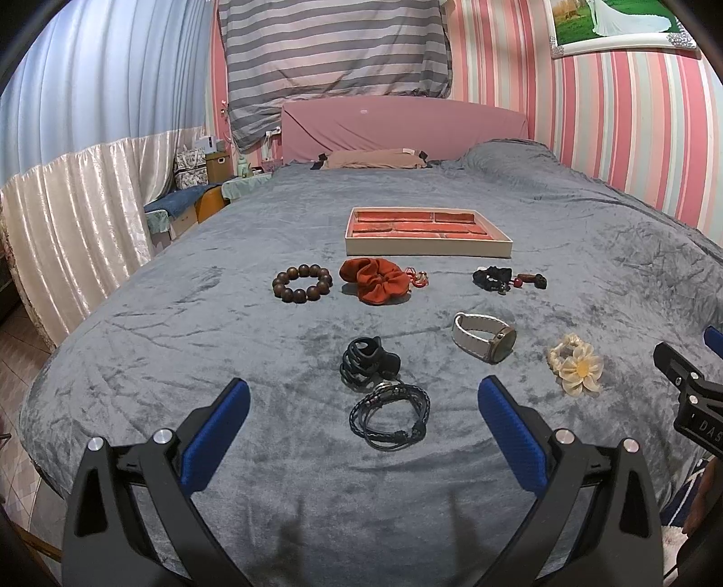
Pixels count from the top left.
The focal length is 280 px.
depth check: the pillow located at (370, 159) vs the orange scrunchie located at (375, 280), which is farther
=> I'd go with the pillow.
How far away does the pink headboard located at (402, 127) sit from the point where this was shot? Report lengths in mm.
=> 1803 millimetres from the camera.
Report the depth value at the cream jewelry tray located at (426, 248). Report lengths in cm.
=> Its depth is about 51 centimetres.
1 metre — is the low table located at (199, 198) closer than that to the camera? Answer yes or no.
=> No
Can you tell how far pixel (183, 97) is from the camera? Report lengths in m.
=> About 1.43 metres.
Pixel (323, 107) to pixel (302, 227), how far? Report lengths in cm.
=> Looks like 167 centimetres.
